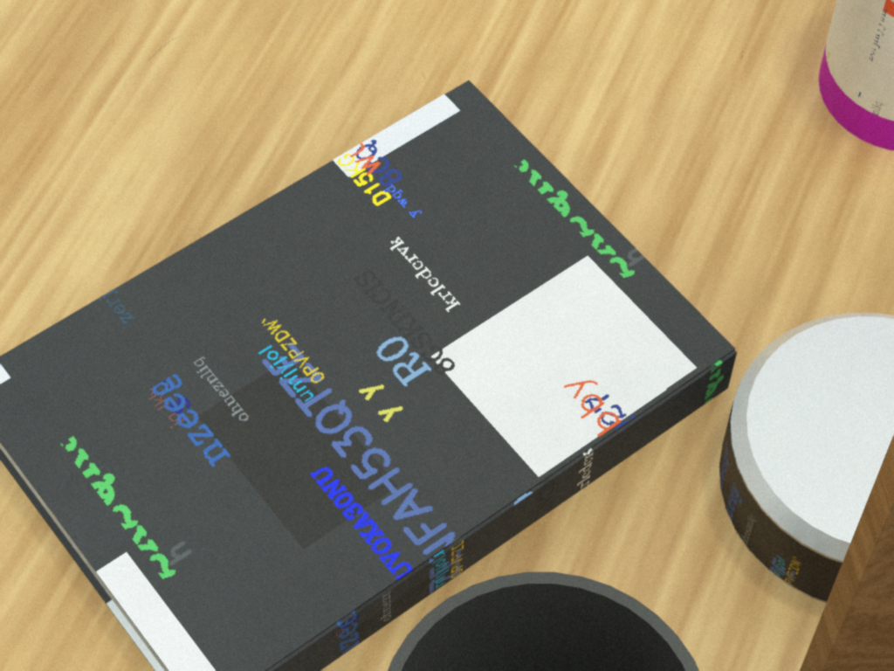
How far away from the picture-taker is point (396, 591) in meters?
0.557

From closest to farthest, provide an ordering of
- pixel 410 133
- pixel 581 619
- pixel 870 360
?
pixel 581 619, pixel 870 360, pixel 410 133

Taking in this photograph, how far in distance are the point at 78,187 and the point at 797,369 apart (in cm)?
24.3

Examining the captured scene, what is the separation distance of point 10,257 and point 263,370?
10.4cm

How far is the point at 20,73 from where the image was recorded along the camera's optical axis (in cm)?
68.0

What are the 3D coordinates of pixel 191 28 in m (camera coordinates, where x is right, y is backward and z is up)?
(-0.089, -0.692, 0.107)

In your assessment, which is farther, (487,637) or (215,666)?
(215,666)

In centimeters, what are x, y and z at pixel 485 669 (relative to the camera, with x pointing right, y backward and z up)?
(1.0, -49.2, -8.3)

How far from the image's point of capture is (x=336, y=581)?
0.554 meters

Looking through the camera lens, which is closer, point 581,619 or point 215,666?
point 581,619

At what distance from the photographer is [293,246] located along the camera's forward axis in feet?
2.019

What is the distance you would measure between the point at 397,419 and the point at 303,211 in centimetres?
8.1

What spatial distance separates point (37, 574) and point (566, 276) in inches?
7.13

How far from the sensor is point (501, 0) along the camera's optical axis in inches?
27.56

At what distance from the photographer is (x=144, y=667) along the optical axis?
1.847 ft

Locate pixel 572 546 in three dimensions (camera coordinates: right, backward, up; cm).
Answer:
(3.7, -58.5, -6.2)

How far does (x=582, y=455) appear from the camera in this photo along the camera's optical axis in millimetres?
578

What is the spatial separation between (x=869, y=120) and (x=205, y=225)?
22.1cm

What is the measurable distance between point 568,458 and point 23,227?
19.9 centimetres

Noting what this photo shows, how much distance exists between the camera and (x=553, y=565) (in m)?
0.581

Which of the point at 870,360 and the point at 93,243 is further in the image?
the point at 93,243

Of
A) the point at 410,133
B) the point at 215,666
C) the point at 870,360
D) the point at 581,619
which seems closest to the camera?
the point at 581,619

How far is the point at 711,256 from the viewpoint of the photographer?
0.642 metres
